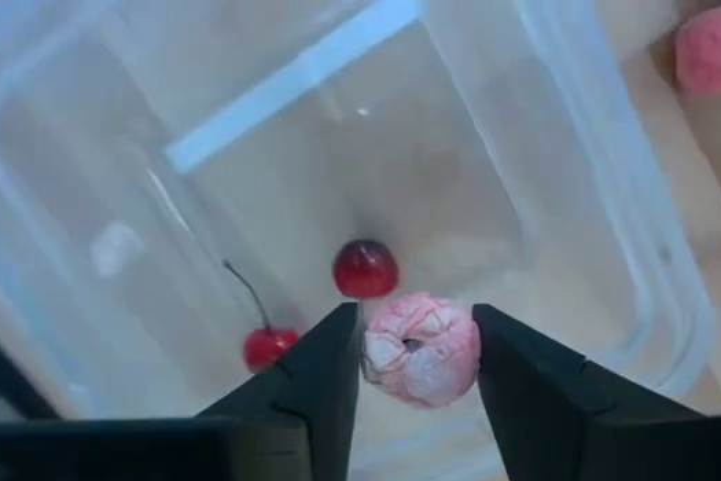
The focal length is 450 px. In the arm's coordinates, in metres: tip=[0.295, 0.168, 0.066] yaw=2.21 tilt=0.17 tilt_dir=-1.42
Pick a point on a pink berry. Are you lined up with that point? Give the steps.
Pink berry: at (420, 349)
Spot straight below the gripper: (428, 324)
Error right in the image: about -0.001 m
Error up in the image: about 0.002 m
Image right, in the arm's axes = (cos(yaw), sin(yaw)) = (cos(2.21), sin(2.21)) = (-0.597, 0.803)
Image up, in the arm's axes = (-sin(yaw), cos(yaw)) = (-0.803, -0.597)
Move = error right * image right + error up * image up = -0.001 * (-0.597, 0.803) + 0.002 * (-0.803, -0.597) = (-0.001, -0.002) m
Goal = tip + move = (0.295, 0.168) + (-0.001, -0.002) = (0.294, 0.166) m
Distance to move = sqrt((-0.001)^2 + (-0.002)^2) = 0.002 m
Lined up (within 0.02 m)? 0.002 < 0.02, so yes
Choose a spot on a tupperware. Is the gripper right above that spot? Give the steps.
Tupperware: at (606, 206)
Spot straight below the gripper: (428, 324)
Error right in the image: about 0.063 m
Error up in the image: about 0.016 m
Image right, in the arm's axes = (cos(yaw), sin(yaw)) = (cos(2.21), sin(2.21)) = (-0.597, 0.803)
Image up, in the arm's axes = (-sin(yaw), cos(yaw)) = (-0.803, -0.597)
Move = error right * image right + error up * image up = 0.063 * (-0.597, 0.803) + 0.016 * (-0.803, -0.597) = (-0.050, 0.041) m
Goal = tip + move = (0.295, 0.168) + (-0.050, 0.041) = (0.245, 0.209) m
Distance to move = sqrt((-0.050)^2 + 0.041^2) = 0.065 m
Lined up (within 0.02 m)? 0.065 >= 0.02, so no
